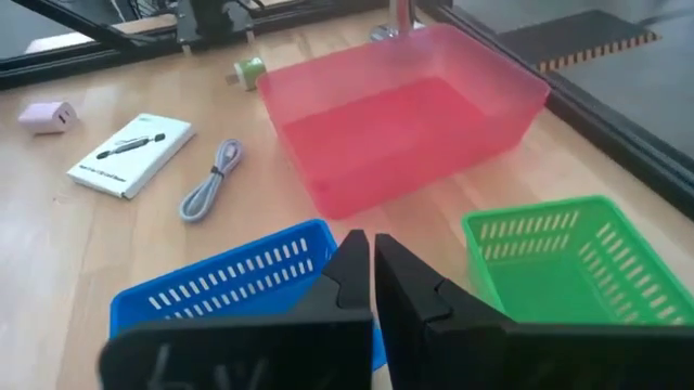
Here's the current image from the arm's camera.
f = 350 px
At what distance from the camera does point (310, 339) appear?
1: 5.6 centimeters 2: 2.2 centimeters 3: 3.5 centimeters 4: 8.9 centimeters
3
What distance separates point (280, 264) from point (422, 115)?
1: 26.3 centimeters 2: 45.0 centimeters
1
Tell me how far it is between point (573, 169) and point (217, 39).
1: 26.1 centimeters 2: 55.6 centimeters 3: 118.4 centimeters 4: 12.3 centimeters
2
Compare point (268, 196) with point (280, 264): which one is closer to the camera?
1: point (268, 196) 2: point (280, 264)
2
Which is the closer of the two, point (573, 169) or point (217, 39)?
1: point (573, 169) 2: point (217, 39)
1
